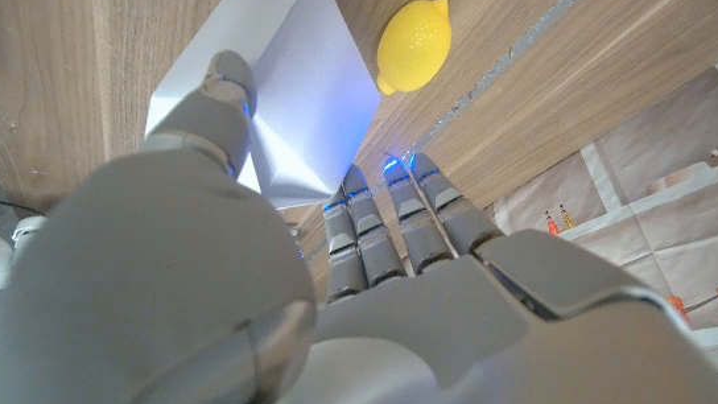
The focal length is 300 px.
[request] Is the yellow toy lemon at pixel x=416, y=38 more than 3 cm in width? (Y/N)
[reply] Y
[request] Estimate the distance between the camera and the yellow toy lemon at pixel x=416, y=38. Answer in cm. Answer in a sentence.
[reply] The camera sees the yellow toy lemon at pixel x=416, y=38 at a depth of 24.9 cm.
